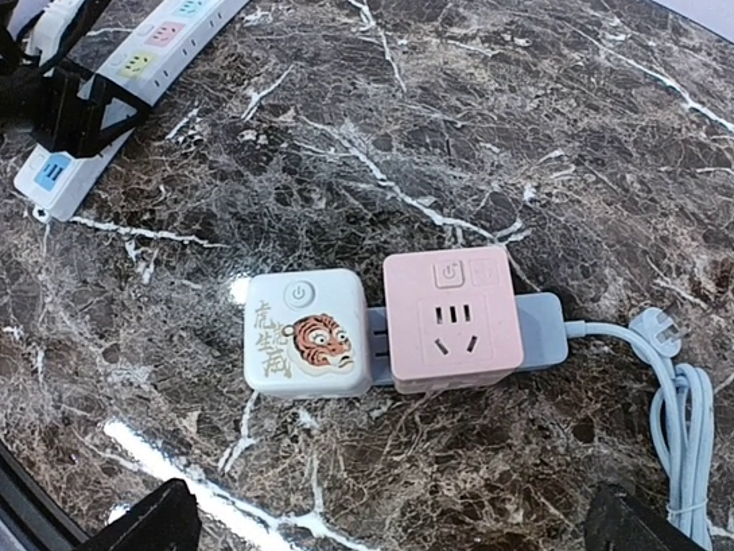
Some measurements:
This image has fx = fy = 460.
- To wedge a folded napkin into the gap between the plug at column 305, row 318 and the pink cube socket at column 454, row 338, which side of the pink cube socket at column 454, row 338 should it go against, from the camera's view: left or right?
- left
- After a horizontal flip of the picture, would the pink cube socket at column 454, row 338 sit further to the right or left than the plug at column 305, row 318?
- left
